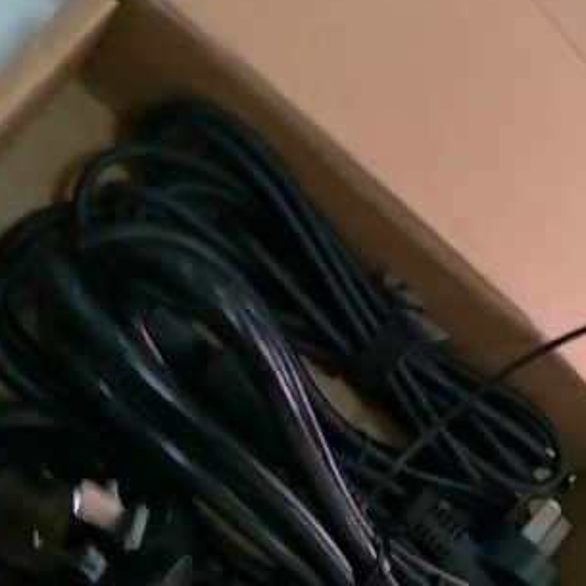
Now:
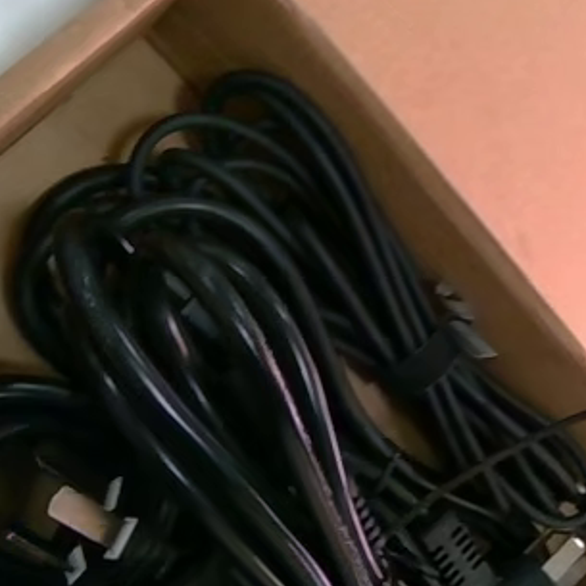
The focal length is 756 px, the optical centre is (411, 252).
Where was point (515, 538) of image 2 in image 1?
[494, 507]
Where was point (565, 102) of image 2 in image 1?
[493, 88]
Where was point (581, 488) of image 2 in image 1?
[550, 452]
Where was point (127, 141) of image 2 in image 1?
[70, 178]
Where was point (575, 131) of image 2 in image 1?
[505, 115]
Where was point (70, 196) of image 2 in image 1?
[21, 239]
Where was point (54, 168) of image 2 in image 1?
[3, 213]
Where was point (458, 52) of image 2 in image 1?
[377, 55]
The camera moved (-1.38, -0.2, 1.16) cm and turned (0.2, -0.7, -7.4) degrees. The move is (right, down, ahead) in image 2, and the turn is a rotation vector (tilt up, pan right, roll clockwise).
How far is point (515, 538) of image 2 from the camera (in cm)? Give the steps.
Same point in image 1: (494, 507)
Lens distortion: small
Corrected for the turn = (494, 507) rotated by (-0.2, 0.7, 7.4) degrees = (470, 519)
Disparity in x = 470 − 515 = -45 px
Pixels from centre = 470 − 411 = 59 px
Depth = (focal length × move right − pixels from centre × move ahead) / disparity = (756 × (-1.38) − 59 × 1.16) / (-45) = (-1043.28 − 68.44) / (-45) = -1111.72 / (-45) = 24.7 cm
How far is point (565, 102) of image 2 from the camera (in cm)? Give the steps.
Same point in image 1: (493, 88)
Lens distortion: small
Corrected for the turn = (493, 88) rotated by (-0.2, 0.7, 7.4) degrees = (523, 103)
Disparity in x = 523 − 565 = -42 px
Pixels from centre = 523 − 411 = 112 px
Depth = (focal length × move right − pixels from centre × move ahead) / disparity = (756 × (-1.38) − 112 × 1.16) / (-42) = (-1043.28 − 129.92) / (-42) = -1173.2 / (-42) = 27.9 cm
